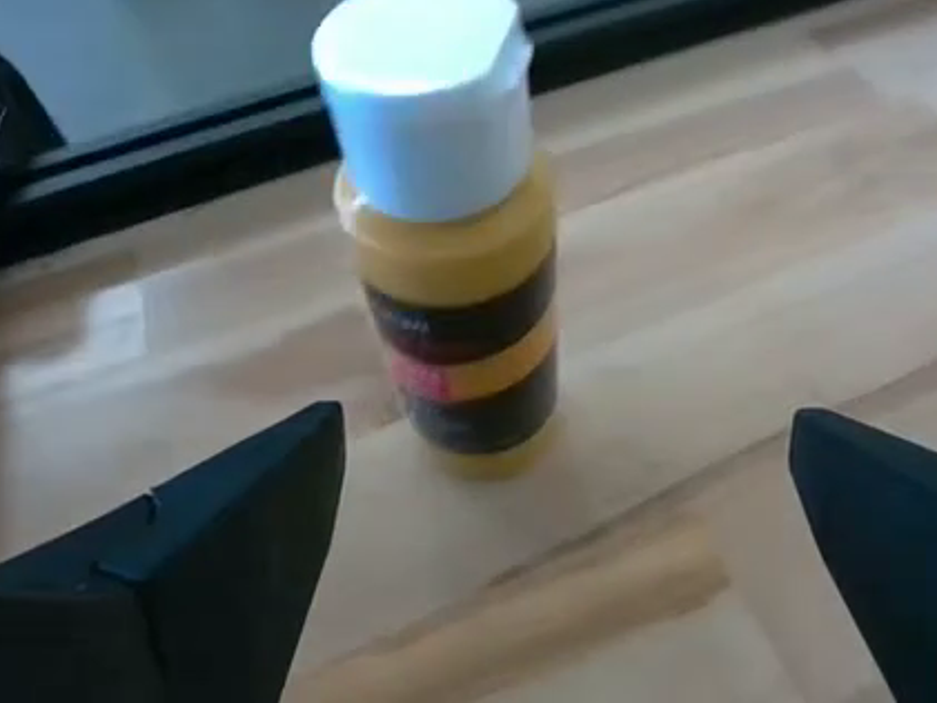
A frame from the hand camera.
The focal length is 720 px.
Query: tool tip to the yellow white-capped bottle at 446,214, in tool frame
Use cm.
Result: left by 1.8 centimetres, up by 3.4 centimetres and back by 0.1 centimetres
